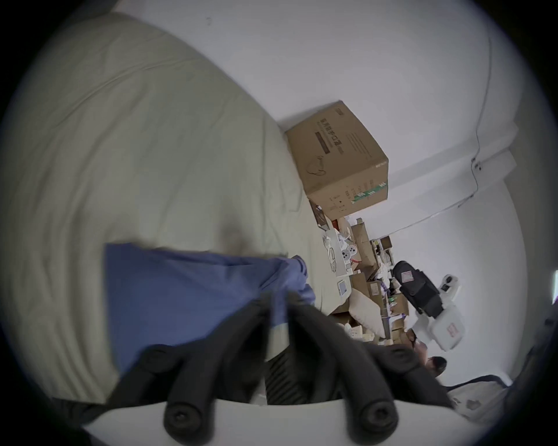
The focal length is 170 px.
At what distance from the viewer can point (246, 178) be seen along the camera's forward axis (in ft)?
1.405

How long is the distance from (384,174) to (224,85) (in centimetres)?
94.6

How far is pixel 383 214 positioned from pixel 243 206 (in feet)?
9.881

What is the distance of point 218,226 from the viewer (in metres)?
0.288

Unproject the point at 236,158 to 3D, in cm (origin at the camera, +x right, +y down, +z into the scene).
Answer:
(-11.6, -17.9, 41.8)

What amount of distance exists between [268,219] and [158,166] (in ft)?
0.982

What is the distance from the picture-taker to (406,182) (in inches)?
74.14

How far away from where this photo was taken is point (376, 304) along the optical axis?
48.14 inches

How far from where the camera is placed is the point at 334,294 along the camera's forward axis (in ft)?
2.377

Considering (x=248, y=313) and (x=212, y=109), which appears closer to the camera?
(x=248, y=313)

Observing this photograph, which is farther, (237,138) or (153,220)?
(237,138)

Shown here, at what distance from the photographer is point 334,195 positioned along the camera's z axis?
3.087 feet

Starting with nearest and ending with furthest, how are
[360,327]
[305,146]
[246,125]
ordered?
1. [246,125]
2. [360,327]
3. [305,146]

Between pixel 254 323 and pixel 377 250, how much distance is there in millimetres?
2923

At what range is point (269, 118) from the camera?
897mm

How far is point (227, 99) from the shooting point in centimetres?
51.4

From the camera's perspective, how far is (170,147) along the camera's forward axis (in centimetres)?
24.0

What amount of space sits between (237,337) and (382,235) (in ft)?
10.418

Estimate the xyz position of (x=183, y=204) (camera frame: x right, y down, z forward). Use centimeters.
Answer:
(-15.3, -3.1, 23.5)

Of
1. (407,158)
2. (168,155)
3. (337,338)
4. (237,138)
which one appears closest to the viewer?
(337,338)

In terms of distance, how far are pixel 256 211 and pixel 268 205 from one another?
7.1 cm

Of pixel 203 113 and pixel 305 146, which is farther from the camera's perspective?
pixel 305 146

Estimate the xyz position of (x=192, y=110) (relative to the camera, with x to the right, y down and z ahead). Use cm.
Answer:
(-22.0, -28.7, 31.7)
